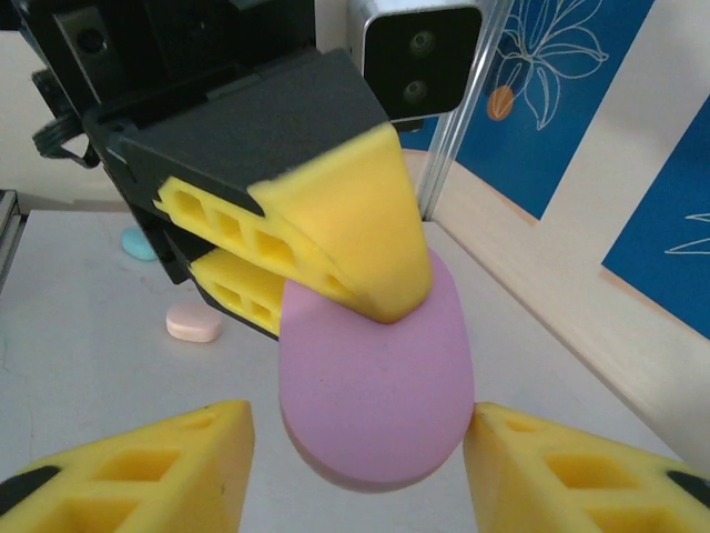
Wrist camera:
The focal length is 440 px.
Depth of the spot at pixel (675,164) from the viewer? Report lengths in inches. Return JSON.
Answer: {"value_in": 20.8}
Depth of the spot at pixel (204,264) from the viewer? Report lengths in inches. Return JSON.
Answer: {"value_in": 5.1}
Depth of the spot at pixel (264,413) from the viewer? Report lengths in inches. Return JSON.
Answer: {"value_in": 16.6}
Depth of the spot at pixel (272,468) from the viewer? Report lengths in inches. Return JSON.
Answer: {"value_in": 14.8}
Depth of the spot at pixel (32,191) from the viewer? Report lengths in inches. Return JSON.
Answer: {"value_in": 25.4}
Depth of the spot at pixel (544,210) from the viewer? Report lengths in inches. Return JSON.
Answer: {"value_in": 27.3}
